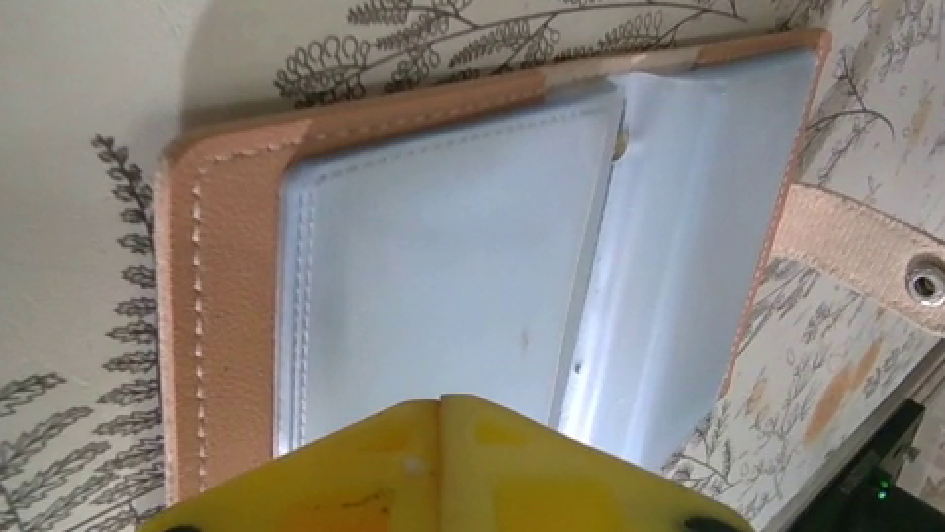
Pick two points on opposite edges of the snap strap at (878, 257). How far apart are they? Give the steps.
True size ≈ 2.0 cm
Edge pixels: (862, 292), (896, 221)
Size in pixels = √((896 - 862)² + (292 - 221)²) = 79 px
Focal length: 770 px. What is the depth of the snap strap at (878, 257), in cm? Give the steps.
Depth = focal length × true size / size in pixels = 770 × 2.0 / 79 = 19.5 cm
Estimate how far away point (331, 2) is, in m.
0.089
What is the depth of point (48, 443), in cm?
8.5
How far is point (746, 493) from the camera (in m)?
0.298
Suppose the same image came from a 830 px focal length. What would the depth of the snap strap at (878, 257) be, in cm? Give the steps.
Depth = focal length × true size / size in pixels = 830 × 2.0 / 79 = 21.0 cm
